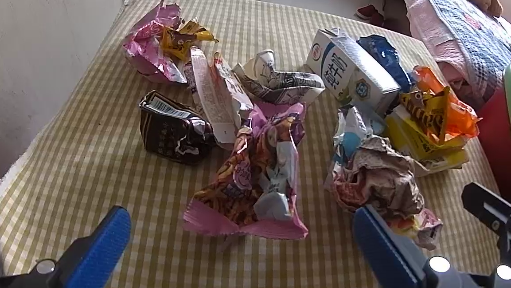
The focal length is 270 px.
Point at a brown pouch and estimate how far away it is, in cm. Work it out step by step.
Location: (174, 136)
Opposite edges: (139, 115), (210, 150)
Span in the image = √((210 - 139)² + (150 - 115)²) = 79 px
True span ≈ 6.5 cm
Distance = focal length × true span / span in the image = 270 × 6.5 / 79 = 22.2 cm
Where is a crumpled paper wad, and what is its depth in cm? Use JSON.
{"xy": [382, 181], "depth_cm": 16.2}
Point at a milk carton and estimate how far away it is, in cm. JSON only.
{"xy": [351, 70], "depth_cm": 26.9}
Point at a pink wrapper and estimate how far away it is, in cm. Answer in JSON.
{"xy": [249, 181], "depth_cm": 16.8}
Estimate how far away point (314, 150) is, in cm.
24.9
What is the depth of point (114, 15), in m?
0.591
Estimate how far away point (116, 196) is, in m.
0.196
